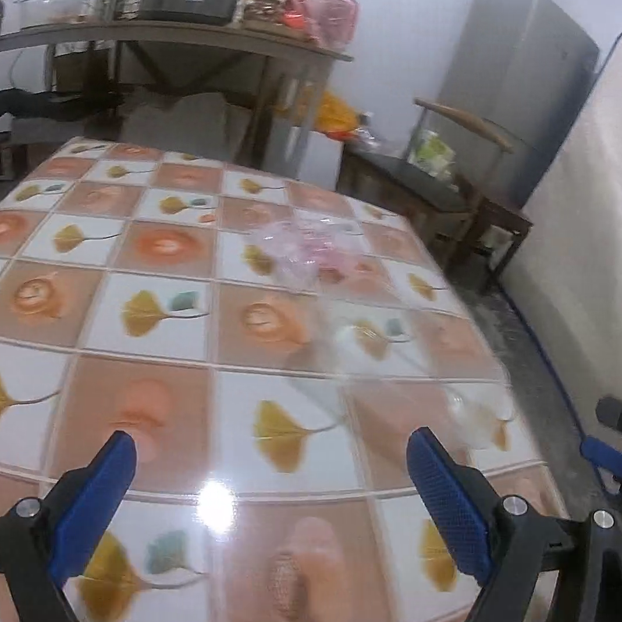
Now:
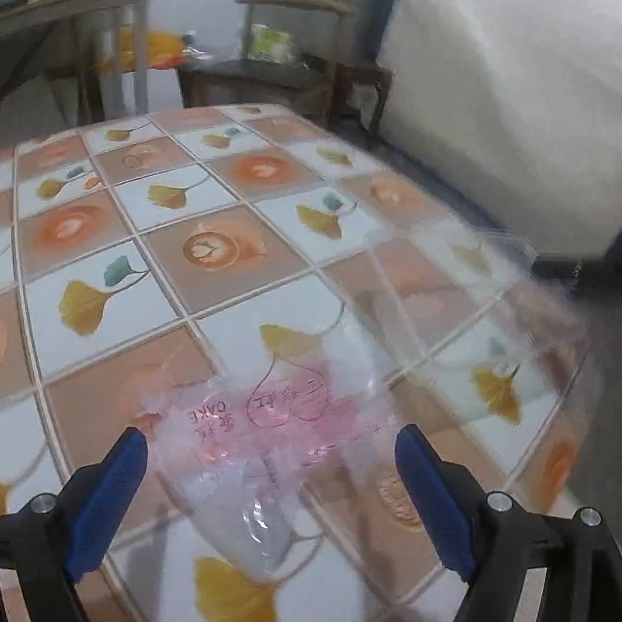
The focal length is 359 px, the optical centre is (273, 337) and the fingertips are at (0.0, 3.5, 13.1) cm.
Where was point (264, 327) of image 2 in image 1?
[266, 403]
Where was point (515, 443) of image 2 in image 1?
[429, 606]
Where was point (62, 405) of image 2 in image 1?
[85, 373]
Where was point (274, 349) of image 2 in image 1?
[262, 424]
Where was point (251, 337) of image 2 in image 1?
[251, 405]
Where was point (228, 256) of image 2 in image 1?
[275, 333]
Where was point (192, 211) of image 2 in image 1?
[269, 282]
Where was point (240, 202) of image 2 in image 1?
[312, 293]
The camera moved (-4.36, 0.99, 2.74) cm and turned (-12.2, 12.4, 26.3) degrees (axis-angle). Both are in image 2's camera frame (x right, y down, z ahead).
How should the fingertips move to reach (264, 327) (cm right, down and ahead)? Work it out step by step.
In image 1: (266, 403)
Lens distortion: small
Without the rotation = (266, 403) rotated by (12.2, -12.4, -26.3) degrees = (203, 343)
Parallax in x = 203 − 264 = -61 px
Pixels from centre = 203 − 273 = -70 px
Depth = (focal length × move right − pixels from centre × move ahead) / parallax = (359 × (-4.36) − (-70) × 2.74) / (-61) = (-1565.24 − (-191.8)) / (-61) = -1373.44 / (-61) = 22.5 cm
Right of the camera = (x − centre x) × depth / focal length = (264 − 273) × 22.5 / 359 = -0.6 cm
Down from the camera = (y − centre y) × depth / focal length = (327 − 337) × 22.5 / 359 = -0.6 cm
From the fingertips = (right, down, depth) − fingertips = (-0.6, -0.6, 22.5) − (0.0, 3.5, 13.1) = (-0.6, -4.1, 9.4) cm
Between the fingers? no
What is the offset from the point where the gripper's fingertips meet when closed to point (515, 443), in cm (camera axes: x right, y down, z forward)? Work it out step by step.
In image 1: (429, 606)
Lens distortion: too large to triangulate
Depth ≈ 19.2 cm
Right of the camera ≈ 16.3 cm
Down from the camera ≈ 7.1 cm
From the fingertips = (right, down, depth) − fingertips = (16.3, 7.1, 19.2) − (0.0, 3.5, 13.1) = (16.3, 3.6, 6.1) cm
Between the fingers? no
